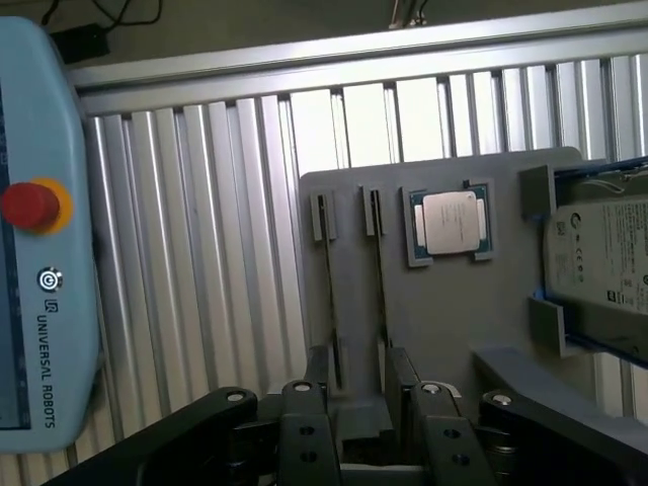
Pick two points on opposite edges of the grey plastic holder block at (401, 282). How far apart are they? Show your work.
Actual size ≈ 17.7 cm
Opposite edges: (303, 289), (540, 274)
Size in pixels = √((540 - 303)² + (289 - 274)²) = 237 px
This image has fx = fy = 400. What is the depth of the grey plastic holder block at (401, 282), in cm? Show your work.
Distance from the camera = focal length · actual size / size in pixels = 400 · 17.7 / 237 = 29.9 cm
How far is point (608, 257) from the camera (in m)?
0.22
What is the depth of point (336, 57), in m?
0.30
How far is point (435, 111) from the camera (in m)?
0.30
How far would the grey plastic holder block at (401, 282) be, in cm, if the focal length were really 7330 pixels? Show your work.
Distance from the camera = focal length · actual size / size in pixels = 7330 · 17.7 / 237 = 547.4 cm
